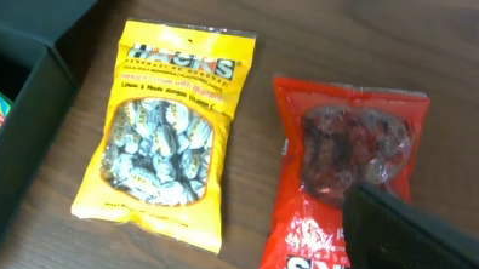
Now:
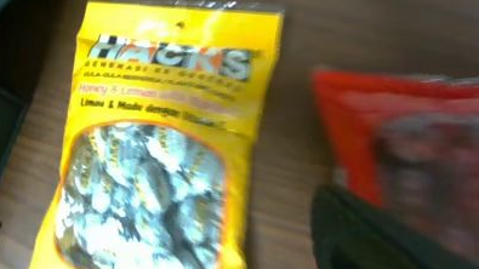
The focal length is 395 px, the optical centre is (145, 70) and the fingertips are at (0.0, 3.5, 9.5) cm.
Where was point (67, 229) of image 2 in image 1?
[106, 165]
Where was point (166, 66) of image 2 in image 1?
[179, 65]
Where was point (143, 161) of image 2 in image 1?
[161, 124]
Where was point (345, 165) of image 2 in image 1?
[287, 135]
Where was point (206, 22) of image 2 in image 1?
[207, 40]
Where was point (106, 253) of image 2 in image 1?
[133, 179]
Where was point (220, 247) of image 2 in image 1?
[206, 180]
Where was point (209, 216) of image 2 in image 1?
[200, 161]
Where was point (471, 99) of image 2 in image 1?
[366, 100]
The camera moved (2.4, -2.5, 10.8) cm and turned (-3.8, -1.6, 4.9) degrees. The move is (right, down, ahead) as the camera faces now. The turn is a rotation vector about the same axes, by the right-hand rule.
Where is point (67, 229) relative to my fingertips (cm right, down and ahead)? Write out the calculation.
In image 1: (106, 165)
Lens distortion: small
Without the rotation = (106, 165) rotated by (3.8, 1.6, -4.9) degrees = (125, 140)
Parallax in y = 140 − 229 = -89 px
Pixels from centre = 140 − 70 = 70 px
Depth = (focal length × move down − pixels from centre × move ahead) ÷ parallax = (395 × (-2.5) − 70 × 10.8) ÷ (-89) = (-987.5 − 756) ÷ (-89) = -1743.5 ÷ (-89) = 19.6 cm
Right of the camera = (x − centre x) × depth ÷ focal length = (67 − 145) × 19.6 ÷ 395 = -3.9 cm
Down from the camera = (y − centre y) × depth ÷ focal length = (229 − 70) × 19.6 ÷ 395 = 7.9 cm
Offset = (right, down, depth) − fingertips = (-3.9, 7.9, 19.6) − (0.0, 3.5, 9.5) = (-3.9, 4.4, 10.1) cm
Between the fingers? no
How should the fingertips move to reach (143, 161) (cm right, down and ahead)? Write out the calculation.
In image 1: (161, 124)
Lens distortion: small
Without the rotation = (161, 124) rotated by (3.8, 1.6, -4.9) degrees = (175, 96)
Parallax in y = 96 − 161 = -65 px
Pixels from centre = 96 − 70 = 26 px
Depth = (focal length × move down − pixels from centre × move ahead) ÷ parallax = (395 × (-2.5) − 26 × 10.8) ÷ (-65) = (-987.5 − 280.8) ÷ (-65) = -1268.3 ÷ (-65) = 19.5 cm
Right of the camera = (x − centre x) × depth ÷ focal length = (143 − 145) × 19.5 ÷ 395 = -0.1 cm
Down from the camera = (y − centre y) × depth ÷ focal length = (161 − 70) × 19.5 ÷ 395 = 4.5 cm
Offset = (right, down, depth) − fingertips = (-0.1, 4.5, 19.5) − (0.0, 3.5, 9.5) = (-0.1, 1.0, 10.0) cm
Between the fingers? no
